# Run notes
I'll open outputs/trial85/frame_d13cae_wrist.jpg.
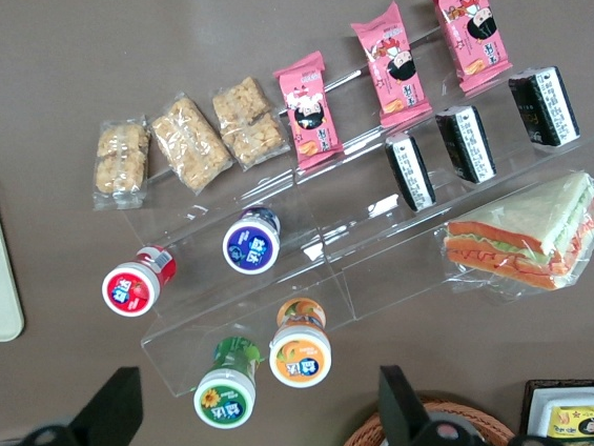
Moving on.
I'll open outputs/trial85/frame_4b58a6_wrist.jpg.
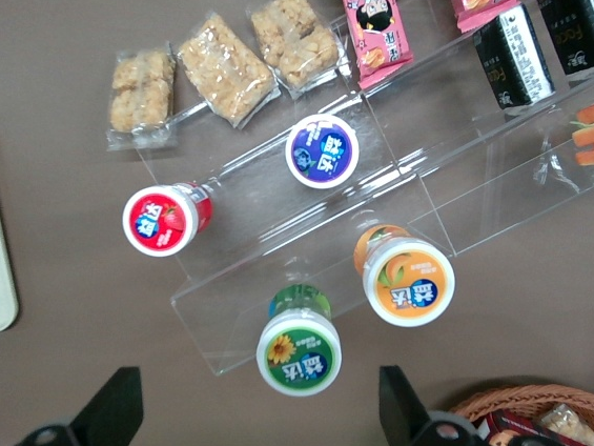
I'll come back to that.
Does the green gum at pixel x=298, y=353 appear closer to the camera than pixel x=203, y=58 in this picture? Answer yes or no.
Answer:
yes
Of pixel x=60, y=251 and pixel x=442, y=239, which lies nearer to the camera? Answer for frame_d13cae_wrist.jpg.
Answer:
pixel x=442, y=239
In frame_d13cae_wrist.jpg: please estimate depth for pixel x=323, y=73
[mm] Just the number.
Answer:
516
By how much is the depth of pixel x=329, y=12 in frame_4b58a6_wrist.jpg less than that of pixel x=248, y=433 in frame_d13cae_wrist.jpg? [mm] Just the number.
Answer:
199
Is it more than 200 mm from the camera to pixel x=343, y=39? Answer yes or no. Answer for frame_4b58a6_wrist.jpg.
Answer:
yes
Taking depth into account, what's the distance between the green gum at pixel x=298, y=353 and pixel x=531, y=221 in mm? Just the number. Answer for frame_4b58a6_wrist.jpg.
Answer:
360
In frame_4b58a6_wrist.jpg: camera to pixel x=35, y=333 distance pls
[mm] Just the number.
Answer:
502
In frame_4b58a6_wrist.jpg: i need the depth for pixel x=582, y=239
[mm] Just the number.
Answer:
476
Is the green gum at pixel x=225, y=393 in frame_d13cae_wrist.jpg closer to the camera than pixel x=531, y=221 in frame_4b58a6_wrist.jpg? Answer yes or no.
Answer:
yes
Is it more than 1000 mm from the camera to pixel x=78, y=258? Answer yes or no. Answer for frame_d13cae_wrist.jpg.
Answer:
no
